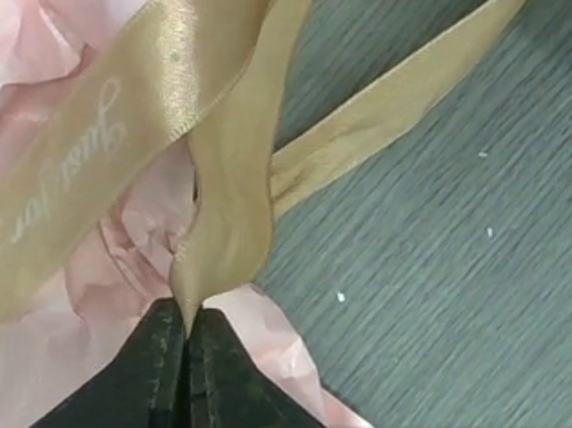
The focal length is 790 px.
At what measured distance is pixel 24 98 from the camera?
18.6 centimetres

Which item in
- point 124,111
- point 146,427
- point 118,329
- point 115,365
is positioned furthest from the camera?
point 118,329

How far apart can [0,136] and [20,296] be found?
4.1 centimetres

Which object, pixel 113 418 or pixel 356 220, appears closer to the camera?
pixel 113 418

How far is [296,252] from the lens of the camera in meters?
0.24

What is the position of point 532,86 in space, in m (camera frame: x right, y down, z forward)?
(0.074, -0.039, 0.249)

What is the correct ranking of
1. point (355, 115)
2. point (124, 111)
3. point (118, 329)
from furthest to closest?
1. point (355, 115)
2. point (118, 329)
3. point (124, 111)

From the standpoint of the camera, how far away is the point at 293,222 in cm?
24.2

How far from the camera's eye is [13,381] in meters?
0.19

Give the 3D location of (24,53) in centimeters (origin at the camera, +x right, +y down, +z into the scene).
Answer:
(-6.1, -3.7, 17.7)

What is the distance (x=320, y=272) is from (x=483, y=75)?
3.08 inches

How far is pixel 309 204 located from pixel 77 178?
0.296 ft

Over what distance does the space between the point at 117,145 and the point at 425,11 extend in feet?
0.40

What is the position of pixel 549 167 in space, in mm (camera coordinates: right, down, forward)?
(79, -14, 250)

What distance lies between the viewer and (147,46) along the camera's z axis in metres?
0.16

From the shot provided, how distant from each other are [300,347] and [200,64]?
8.6 cm

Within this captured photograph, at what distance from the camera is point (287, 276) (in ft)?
0.79

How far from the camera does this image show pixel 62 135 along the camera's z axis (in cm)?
17.0

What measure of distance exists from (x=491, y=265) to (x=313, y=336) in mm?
59

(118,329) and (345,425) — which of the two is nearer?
(118,329)

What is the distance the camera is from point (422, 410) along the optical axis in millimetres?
246

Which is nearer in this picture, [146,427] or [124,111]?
[146,427]

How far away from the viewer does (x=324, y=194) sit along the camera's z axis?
0.24 m
